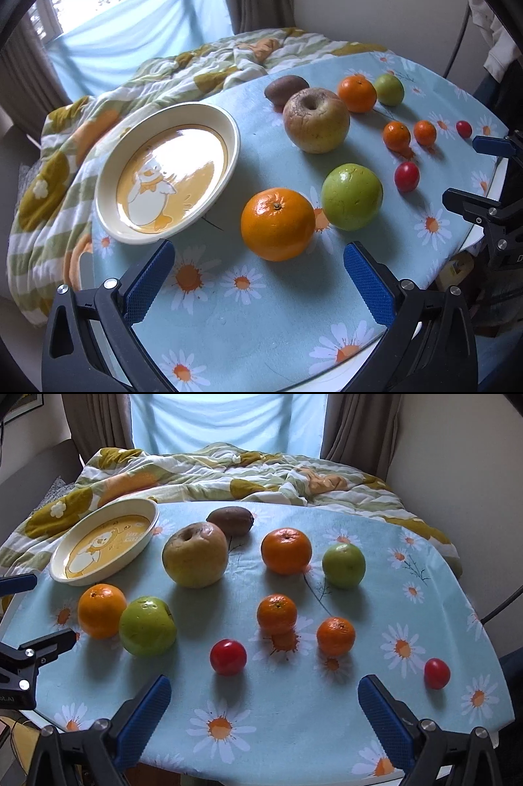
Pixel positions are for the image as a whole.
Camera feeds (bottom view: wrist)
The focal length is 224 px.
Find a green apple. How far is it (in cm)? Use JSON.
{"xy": [147, 626], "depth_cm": 16.1}
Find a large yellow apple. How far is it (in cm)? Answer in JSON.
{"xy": [195, 555], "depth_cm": 19.5}
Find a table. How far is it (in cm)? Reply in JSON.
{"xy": [299, 744], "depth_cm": 15.6}
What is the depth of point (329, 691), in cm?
18.4
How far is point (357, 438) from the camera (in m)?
0.99
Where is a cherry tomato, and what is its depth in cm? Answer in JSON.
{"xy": [228, 657], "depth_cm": 17.2}
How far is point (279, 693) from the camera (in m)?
0.18
